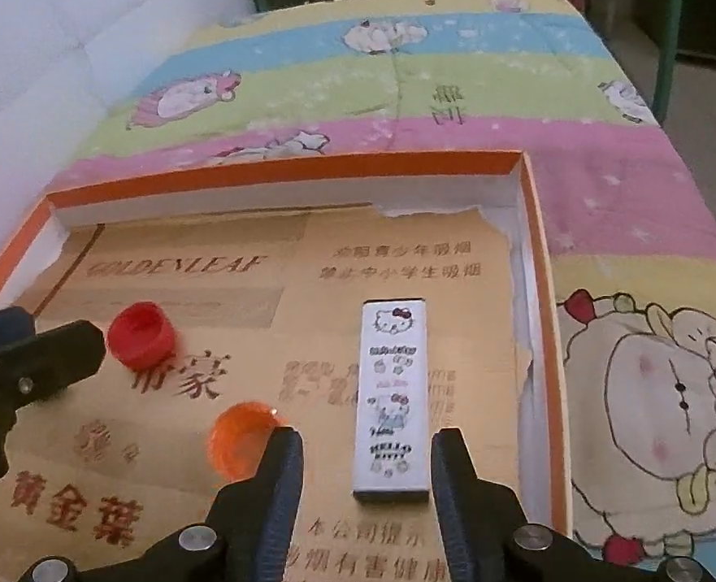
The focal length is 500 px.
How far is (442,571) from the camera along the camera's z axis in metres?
0.138

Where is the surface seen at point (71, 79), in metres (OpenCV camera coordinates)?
(-0.289, -0.216, 0.414)

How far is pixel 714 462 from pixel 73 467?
25.6cm

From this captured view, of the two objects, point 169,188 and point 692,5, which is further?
point 692,5

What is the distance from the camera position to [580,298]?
0.202 meters

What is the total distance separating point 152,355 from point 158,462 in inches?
1.86

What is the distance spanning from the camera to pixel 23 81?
353 millimetres

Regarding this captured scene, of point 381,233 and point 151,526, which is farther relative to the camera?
point 381,233

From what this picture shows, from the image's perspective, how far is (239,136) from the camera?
348 mm

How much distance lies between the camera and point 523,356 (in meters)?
0.182

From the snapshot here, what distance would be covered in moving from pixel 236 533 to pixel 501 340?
14.0cm

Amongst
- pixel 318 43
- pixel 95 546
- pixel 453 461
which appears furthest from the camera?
pixel 318 43

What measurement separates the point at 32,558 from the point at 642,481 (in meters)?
0.239

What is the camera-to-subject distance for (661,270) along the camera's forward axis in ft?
0.673

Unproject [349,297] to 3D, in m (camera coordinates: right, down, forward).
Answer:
(-0.004, 0.003, 0.217)

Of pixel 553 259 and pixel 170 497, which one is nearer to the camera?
pixel 170 497

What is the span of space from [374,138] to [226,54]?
0.295 m

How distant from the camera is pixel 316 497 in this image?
16.2 centimetres

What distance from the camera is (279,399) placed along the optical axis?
7.38 inches

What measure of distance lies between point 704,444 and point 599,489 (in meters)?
0.048

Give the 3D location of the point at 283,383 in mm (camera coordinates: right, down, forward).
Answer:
(-29, 36, 192)

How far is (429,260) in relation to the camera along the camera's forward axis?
225mm

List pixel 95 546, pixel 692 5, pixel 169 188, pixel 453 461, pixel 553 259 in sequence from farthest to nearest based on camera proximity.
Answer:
pixel 692 5
pixel 169 188
pixel 553 259
pixel 95 546
pixel 453 461
